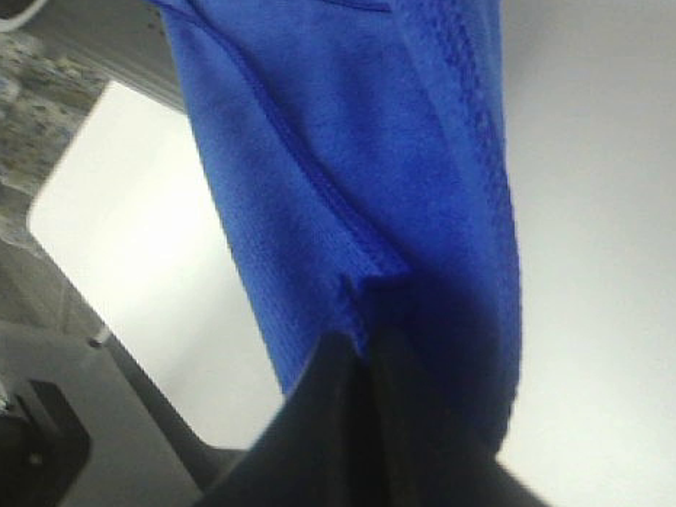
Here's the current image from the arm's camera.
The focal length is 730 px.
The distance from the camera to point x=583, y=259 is 15.2 inches.
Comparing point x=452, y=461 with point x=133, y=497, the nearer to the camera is point x=452, y=461.
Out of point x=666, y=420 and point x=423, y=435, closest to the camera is point x=423, y=435.
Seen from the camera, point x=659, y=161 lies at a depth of 14.8 inches.
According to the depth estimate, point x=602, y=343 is 14.5 inches from the camera.
